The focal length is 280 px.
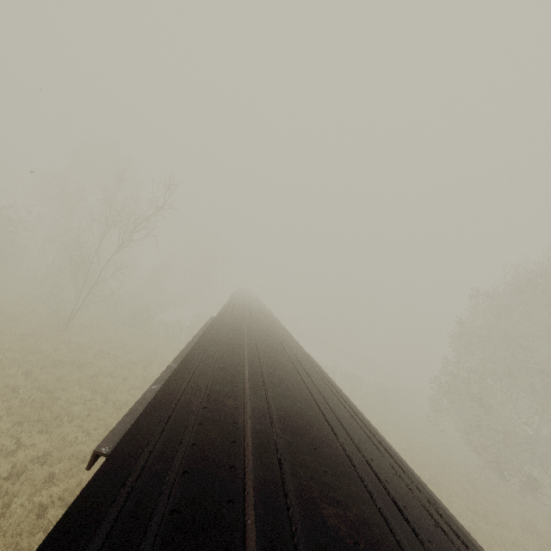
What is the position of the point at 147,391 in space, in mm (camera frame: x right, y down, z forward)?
(-1439, 1304, 3102)

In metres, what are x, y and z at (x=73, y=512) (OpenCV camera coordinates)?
(-1.11, 1.30, 1.52)

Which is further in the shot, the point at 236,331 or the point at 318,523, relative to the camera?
the point at 236,331

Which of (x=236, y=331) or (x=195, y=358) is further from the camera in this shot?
(x=236, y=331)

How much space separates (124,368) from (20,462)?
693 cm

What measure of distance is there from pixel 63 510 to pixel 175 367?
611 centimetres

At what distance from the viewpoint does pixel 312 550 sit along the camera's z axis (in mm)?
1611

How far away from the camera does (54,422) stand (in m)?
8.84

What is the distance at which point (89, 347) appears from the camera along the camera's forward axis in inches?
591

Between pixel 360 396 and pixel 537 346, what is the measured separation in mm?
14666

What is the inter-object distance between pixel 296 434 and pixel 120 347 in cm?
1622

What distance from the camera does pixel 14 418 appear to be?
8562 mm

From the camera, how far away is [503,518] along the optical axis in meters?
14.3

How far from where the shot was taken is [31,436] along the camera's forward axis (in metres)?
8.38

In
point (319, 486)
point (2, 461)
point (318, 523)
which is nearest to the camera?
point (318, 523)

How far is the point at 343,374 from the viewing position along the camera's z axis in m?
32.4

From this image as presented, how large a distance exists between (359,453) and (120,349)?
17407mm

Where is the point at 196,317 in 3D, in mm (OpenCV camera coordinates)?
(-8319, 4410, 29094)

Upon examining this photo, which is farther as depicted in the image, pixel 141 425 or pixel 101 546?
pixel 141 425

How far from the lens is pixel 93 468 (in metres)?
8.21

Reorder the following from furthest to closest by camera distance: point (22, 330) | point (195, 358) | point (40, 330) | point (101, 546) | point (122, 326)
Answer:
point (122, 326) > point (40, 330) > point (22, 330) > point (195, 358) > point (101, 546)
